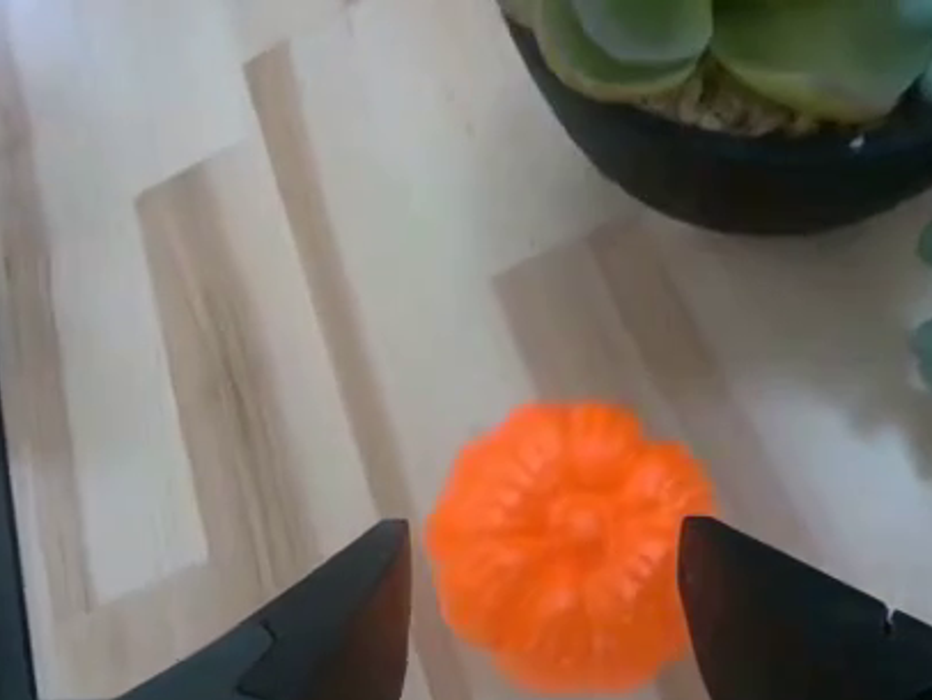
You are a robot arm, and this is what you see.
Q: Someone directly in front of the camera, looking back at it, wants to face the plant. Should they turn left or right?
A: Left
Q: If the pumpkin and the plant got mixed up and traded places, where would the pumpkin sit relative to the plant afterward, left or right?
A: Right
